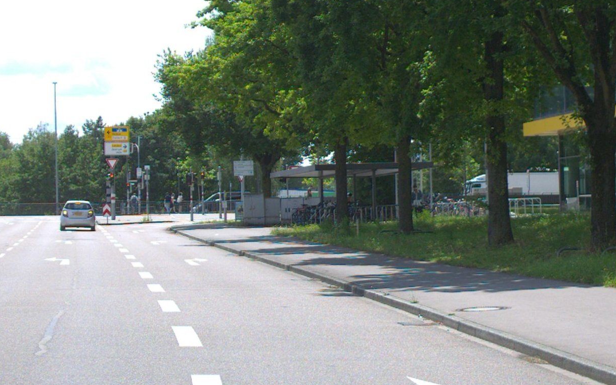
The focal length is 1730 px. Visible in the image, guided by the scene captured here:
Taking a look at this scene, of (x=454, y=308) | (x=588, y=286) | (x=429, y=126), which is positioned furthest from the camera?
(x=429, y=126)

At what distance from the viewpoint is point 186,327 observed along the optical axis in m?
21.2

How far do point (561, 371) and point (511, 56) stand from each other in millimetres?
23507

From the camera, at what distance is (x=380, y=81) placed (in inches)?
1834

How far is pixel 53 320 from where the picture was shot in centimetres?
2192

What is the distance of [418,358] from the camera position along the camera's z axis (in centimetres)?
1730

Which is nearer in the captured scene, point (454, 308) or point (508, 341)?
point (508, 341)

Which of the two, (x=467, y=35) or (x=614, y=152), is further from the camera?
(x=467, y=35)

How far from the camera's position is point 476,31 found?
134 feet

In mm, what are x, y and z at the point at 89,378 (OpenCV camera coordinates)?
(-1876, 1588, 14870)

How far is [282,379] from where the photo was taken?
1519cm

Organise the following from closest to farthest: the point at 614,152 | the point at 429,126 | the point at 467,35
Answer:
the point at 614,152, the point at 467,35, the point at 429,126

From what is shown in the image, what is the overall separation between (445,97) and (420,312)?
2027 cm

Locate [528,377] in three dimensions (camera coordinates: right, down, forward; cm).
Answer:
(199, 166, 1568)

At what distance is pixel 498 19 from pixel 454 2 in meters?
1.72

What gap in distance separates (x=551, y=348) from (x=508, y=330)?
2.39 m

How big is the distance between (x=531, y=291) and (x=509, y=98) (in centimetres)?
1790

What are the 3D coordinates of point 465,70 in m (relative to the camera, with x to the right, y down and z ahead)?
(3.75, -2.90, 41.47)

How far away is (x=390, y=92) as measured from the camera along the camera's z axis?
48.2m

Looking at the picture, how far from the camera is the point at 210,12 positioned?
67189mm

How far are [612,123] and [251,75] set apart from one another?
31.7 metres

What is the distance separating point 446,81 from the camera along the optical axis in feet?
149

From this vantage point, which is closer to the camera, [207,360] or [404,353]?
[207,360]
